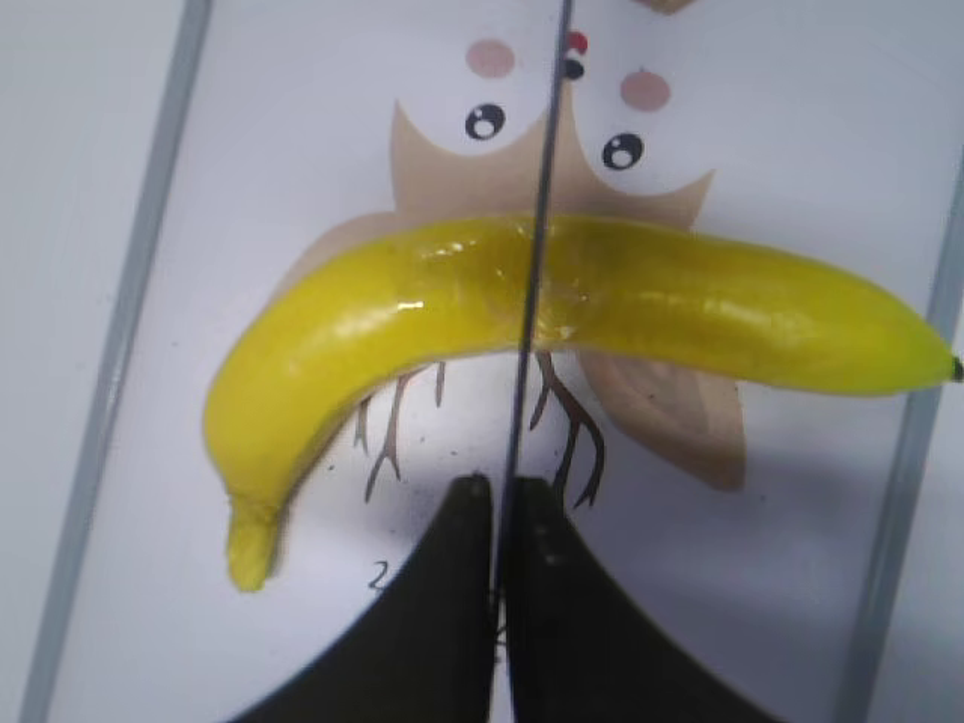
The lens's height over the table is 204 mm.
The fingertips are 85 mm off the table.
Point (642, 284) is 28 mm above the table.
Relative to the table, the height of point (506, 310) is 31 mm.
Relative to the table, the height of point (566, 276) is 27 mm.
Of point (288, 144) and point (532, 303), point (288, 144) is lower.
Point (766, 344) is 29 mm above the table.
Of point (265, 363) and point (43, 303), point (43, 303) is lower.
